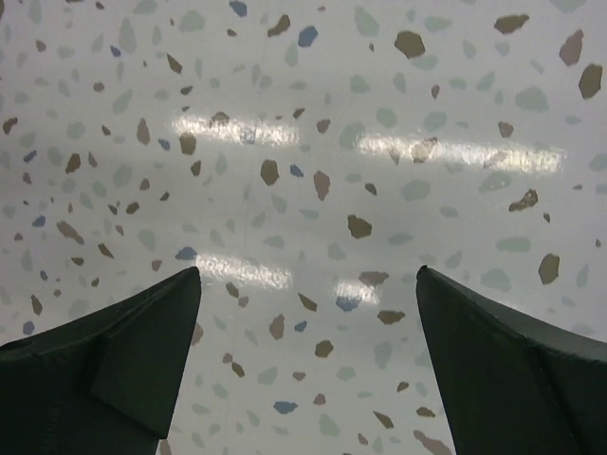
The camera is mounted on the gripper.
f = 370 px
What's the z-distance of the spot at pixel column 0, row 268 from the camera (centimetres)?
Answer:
approximately 34.6 cm
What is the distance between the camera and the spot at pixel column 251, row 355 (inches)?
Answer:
approximately 11.7 in
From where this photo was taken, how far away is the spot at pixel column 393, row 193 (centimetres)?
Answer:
approximately 26.0 cm
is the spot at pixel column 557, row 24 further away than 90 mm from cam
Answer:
yes
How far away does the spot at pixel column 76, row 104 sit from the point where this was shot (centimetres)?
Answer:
approximately 30.8 cm
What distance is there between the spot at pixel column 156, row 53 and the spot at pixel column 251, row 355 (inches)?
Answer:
approximately 9.8 in
